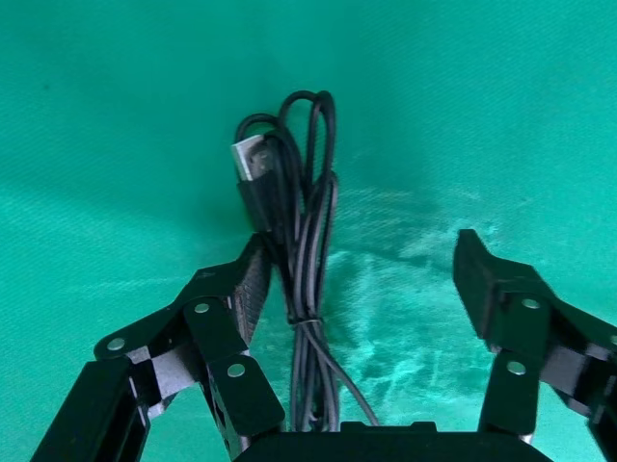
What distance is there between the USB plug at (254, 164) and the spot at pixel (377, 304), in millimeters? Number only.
76
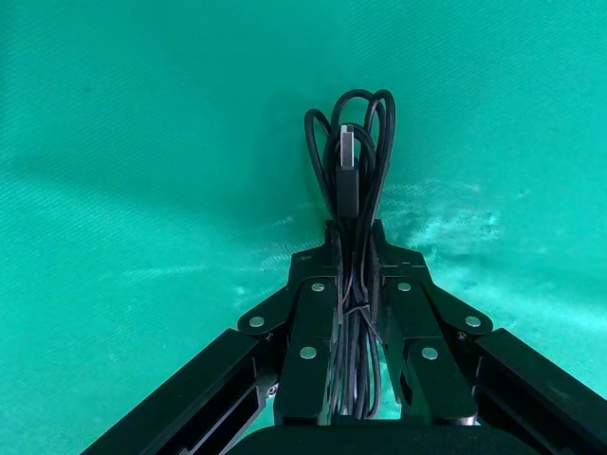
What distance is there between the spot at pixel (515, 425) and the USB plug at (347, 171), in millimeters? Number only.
90
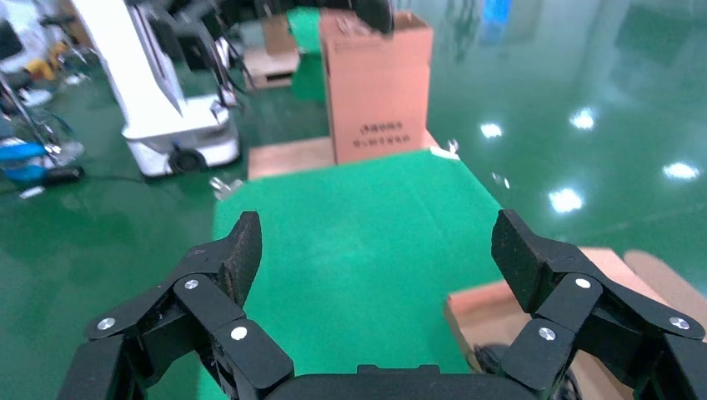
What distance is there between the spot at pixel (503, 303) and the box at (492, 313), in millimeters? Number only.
25
